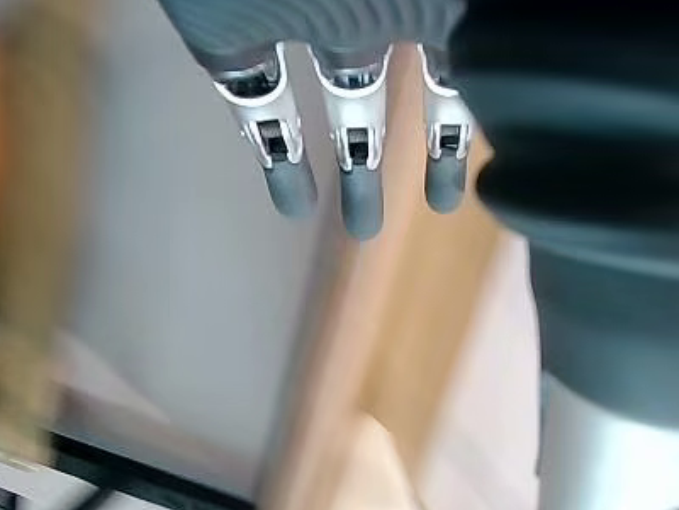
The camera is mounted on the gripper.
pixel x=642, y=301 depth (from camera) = 0.054 m
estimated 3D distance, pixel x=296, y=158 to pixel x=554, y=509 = 0.112 m
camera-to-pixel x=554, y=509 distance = 0.074 m
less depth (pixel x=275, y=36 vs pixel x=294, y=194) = pixel x=275, y=36
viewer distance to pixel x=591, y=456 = 0.066 m
